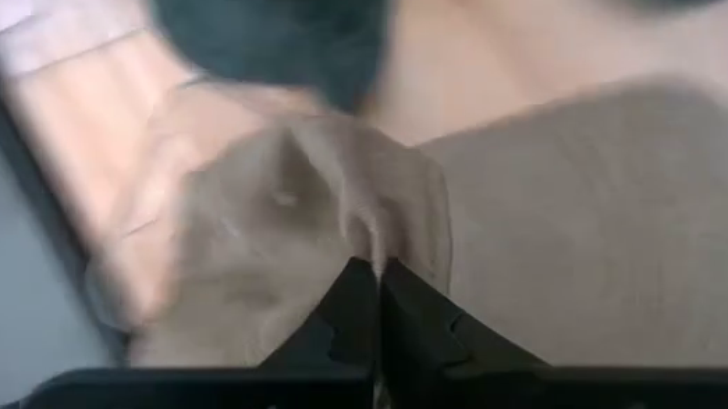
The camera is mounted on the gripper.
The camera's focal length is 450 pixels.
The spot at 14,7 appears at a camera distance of 43.8cm.
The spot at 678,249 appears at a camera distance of 28.2cm.
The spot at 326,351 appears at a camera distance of 6.3cm.
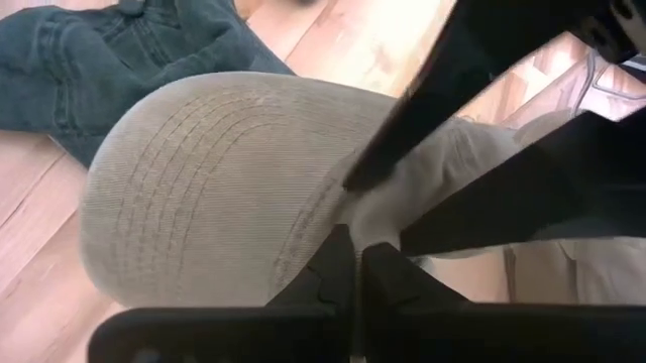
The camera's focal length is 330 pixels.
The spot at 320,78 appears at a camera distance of 28.7cm.
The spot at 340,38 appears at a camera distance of 30.9cm.
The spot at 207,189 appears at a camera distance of 10.5cm.
